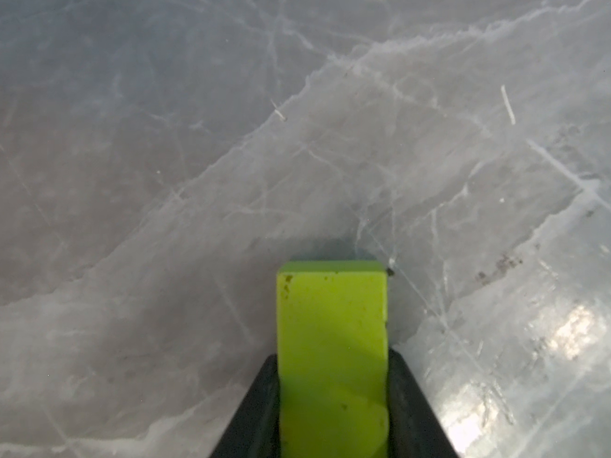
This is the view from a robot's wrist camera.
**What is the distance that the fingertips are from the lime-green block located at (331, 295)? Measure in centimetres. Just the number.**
2.7

